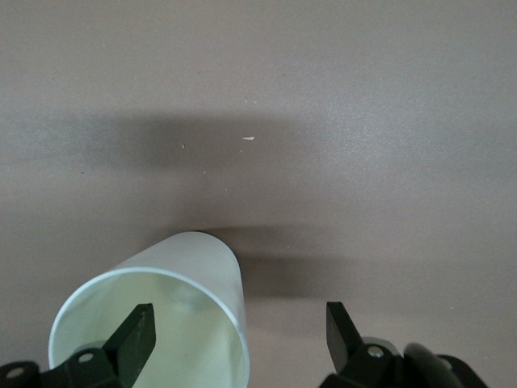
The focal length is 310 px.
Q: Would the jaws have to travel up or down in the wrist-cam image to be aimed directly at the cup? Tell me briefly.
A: Up, as the camera sees it.
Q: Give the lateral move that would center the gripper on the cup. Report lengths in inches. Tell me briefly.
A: 0.6 in to the left or so.
